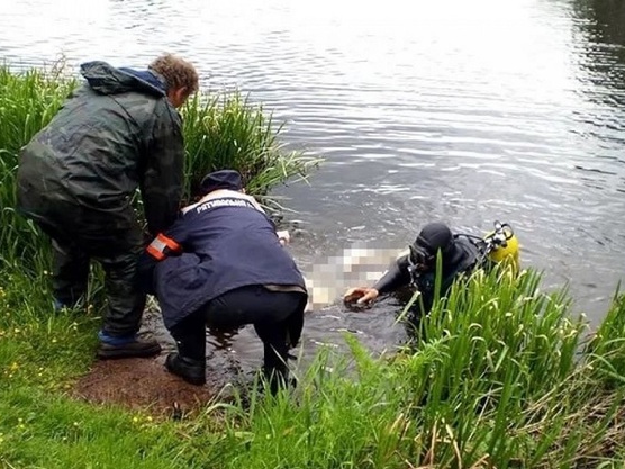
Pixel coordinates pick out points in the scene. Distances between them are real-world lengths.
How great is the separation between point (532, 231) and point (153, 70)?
5.49 meters

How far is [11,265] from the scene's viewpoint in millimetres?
5676

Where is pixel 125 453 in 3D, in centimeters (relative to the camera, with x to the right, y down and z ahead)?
(-97, 113, 384)

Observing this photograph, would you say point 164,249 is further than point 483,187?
No

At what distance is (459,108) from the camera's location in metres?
14.2

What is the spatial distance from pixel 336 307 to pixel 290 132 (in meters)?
6.05

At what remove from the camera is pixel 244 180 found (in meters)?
8.88

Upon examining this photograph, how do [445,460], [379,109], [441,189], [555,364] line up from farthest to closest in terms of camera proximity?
[379,109], [441,189], [555,364], [445,460]

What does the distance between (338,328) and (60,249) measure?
243 centimetres

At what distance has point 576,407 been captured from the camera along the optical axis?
4.11m

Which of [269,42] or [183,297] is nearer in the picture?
[183,297]

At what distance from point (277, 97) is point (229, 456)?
11.3m

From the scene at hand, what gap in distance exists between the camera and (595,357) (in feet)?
14.1

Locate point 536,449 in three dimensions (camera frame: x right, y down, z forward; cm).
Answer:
(112, 107, 368)

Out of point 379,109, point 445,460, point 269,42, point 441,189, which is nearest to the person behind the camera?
point 445,460

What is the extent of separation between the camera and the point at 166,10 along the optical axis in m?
26.4

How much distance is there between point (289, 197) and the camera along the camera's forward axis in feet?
31.2

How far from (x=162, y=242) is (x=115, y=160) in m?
0.62

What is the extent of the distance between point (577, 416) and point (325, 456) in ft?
4.59

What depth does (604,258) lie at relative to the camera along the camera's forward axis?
816 cm

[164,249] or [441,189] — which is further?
[441,189]

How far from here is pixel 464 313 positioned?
4.47 m

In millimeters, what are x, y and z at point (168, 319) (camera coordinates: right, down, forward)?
(-891, 527, 4578)
